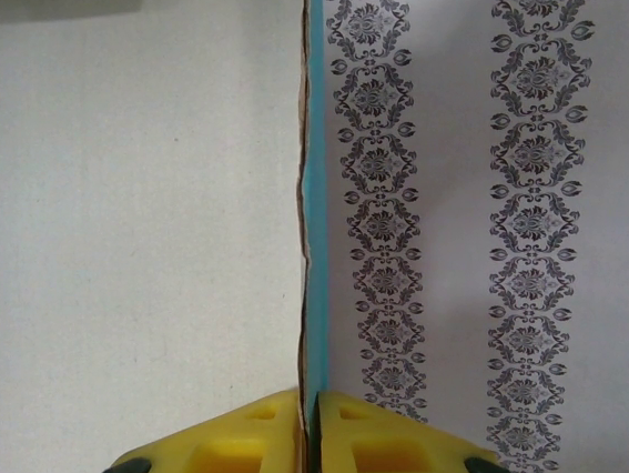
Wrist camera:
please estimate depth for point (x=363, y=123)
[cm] About 40.2 cm from the camera.
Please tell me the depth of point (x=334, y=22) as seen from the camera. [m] About 0.380 m.
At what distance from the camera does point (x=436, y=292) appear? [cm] Its depth is about 43.5 cm.
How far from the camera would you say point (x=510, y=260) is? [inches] It's 15.8 in away.
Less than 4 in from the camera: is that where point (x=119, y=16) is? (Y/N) N.
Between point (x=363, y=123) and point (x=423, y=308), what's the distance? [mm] It comes to 192 mm.
